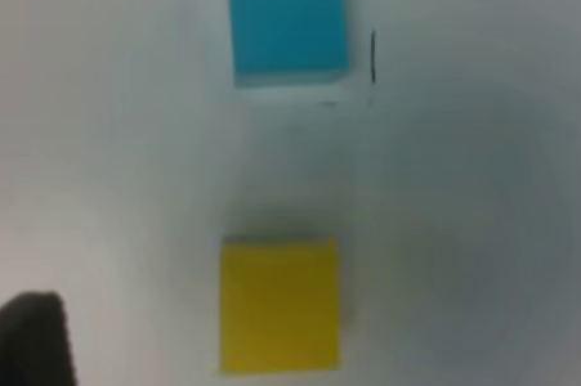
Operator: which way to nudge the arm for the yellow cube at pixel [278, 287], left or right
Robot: left
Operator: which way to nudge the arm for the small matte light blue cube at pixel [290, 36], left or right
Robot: left
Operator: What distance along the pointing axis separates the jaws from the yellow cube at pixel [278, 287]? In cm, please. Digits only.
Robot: 12.0
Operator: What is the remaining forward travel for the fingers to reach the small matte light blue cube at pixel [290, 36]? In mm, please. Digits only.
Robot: 159
